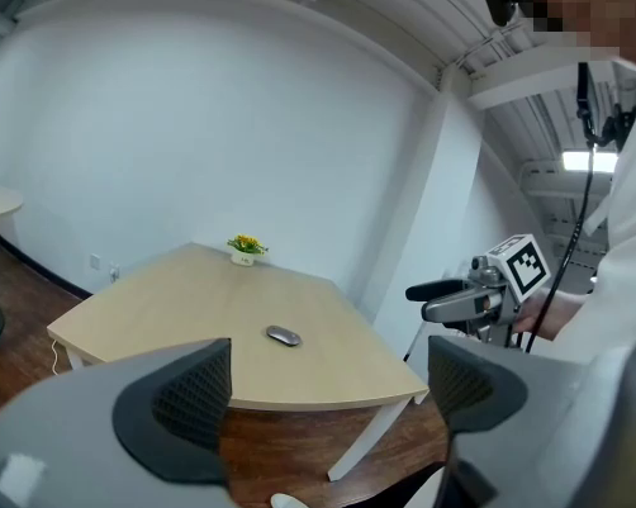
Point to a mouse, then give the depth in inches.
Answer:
284,336, 21.4 inches
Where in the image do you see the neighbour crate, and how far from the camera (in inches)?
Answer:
Not in frame
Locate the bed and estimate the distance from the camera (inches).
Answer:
Not visible
